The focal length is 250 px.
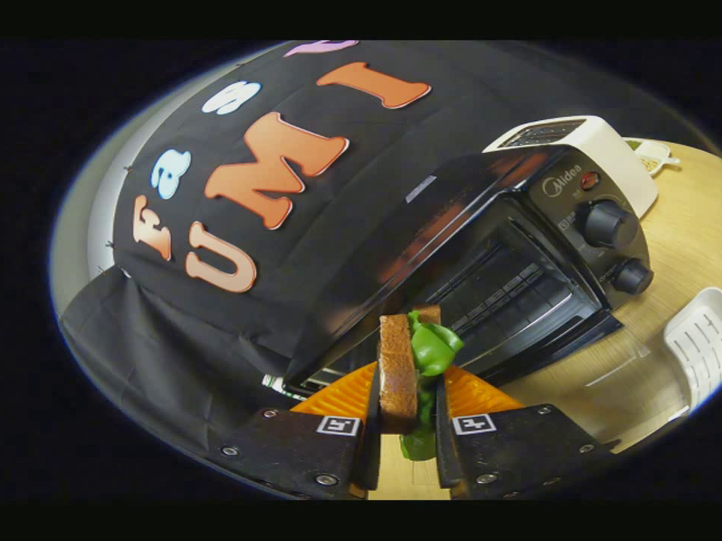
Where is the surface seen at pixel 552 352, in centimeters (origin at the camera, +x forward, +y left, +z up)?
(16.5, -17.3, -8.7)

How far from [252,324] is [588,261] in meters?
1.006

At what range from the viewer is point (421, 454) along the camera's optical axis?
88mm

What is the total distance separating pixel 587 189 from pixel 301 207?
2.007 feet

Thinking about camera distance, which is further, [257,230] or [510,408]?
[257,230]

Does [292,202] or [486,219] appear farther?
[292,202]

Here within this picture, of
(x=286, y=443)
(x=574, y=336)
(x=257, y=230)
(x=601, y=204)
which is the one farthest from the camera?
(x=257, y=230)

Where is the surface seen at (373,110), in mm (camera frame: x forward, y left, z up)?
(459, -5, 430)

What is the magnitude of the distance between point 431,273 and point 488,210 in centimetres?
5.1

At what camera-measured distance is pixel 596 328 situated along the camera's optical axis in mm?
136

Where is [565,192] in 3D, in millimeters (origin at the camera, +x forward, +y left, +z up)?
(92, -106, 51)

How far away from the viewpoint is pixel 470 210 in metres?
0.116

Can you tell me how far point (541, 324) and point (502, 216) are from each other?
151 millimetres

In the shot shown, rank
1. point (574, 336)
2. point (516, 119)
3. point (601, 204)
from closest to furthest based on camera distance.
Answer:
point (601, 204) → point (574, 336) → point (516, 119)

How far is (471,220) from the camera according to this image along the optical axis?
0.378ft

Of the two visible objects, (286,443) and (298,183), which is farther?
(298,183)

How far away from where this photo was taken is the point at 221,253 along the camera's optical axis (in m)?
0.706

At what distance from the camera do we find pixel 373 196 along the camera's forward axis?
0.582 meters

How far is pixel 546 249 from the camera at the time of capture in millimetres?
119

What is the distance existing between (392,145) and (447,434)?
1.965 ft

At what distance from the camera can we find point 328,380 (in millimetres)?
264

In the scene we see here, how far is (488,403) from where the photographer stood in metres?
0.077

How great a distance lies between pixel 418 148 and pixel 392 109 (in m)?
0.132
